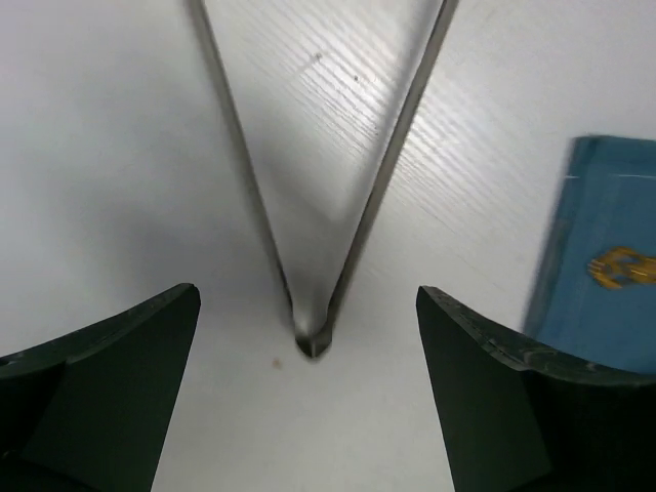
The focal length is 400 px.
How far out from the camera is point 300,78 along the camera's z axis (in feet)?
0.597

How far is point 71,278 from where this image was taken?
209mm

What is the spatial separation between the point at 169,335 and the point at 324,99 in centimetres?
12.3

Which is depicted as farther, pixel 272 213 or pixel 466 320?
pixel 272 213

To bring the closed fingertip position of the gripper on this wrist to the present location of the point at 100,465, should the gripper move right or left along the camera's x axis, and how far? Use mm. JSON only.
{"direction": "left", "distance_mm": 43}

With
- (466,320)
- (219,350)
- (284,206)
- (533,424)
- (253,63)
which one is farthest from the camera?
(219,350)

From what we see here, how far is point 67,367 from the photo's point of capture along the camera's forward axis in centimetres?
7.6

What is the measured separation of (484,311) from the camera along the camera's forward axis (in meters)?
0.228

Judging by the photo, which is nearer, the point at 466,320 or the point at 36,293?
the point at 466,320

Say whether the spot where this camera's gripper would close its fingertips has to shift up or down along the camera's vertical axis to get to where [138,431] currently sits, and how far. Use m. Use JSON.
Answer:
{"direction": "down", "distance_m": 0.031}

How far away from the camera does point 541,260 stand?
0.720 feet

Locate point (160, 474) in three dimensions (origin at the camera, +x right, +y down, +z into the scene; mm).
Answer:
(-104, 146, 259)

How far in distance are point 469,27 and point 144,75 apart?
0.482ft

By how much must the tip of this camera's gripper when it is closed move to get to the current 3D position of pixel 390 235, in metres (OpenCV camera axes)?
(0.042, -0.024, 0.060)

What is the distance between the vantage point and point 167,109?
0.183 meters

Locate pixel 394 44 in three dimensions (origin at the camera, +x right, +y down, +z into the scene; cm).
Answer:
(3.3, -9.2, 17.9)

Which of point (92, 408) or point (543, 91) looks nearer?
point (92, 408)

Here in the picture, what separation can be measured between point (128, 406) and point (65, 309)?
0.147 m

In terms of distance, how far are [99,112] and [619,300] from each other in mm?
294

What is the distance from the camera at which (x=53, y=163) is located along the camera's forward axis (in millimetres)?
189

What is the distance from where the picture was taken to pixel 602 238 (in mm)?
215

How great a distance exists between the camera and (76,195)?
0.194 m

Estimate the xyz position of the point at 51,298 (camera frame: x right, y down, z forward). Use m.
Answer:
(-0.143, 0.026, 0.212)

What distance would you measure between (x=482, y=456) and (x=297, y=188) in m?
0.141

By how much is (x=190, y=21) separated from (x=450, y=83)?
11.9 cm

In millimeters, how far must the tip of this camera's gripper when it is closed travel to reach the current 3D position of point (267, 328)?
83

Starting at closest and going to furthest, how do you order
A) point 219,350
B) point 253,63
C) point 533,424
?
1. point 533,424
2. point 253,63
3. point 219,350
